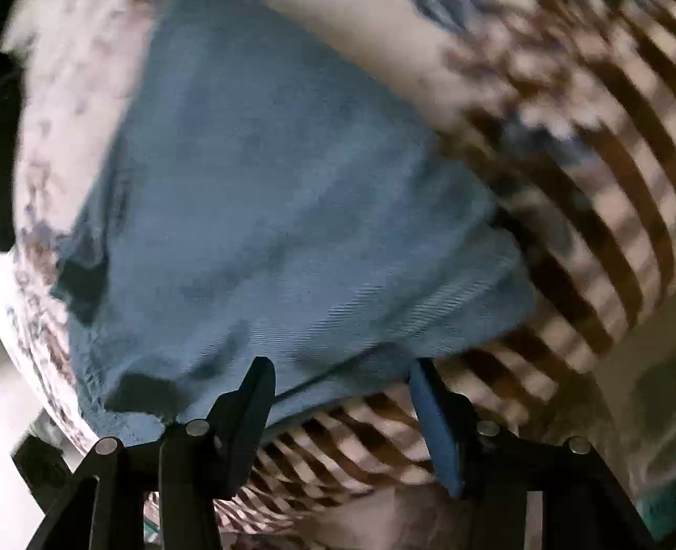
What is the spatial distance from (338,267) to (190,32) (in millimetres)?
126

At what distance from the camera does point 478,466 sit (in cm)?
5.9

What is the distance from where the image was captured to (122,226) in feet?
0.54

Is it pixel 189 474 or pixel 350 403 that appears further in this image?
pixel 350 403

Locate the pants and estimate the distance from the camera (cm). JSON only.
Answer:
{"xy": [266, 214], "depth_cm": 12.2}

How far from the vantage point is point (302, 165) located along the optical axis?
0.356ft

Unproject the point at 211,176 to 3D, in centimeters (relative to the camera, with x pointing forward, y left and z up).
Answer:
(12.8, 5.5, 4.3)

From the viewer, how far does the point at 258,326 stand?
0.14m

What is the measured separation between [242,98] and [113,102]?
0.454 feet

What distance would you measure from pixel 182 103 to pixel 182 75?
0.01 meters

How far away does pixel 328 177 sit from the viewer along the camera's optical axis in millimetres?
105

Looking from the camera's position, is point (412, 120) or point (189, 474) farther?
point (412, 120)

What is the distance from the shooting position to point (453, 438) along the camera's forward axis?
7.0 centimetres

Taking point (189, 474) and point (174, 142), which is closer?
point (189, 474)

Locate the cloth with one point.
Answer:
(607, 161)

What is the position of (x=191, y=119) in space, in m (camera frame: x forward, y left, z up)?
(0.121, 0.065, 0.069)

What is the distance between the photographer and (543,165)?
0.09 meters

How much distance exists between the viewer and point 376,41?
98 millimetres

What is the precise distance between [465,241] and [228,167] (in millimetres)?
95
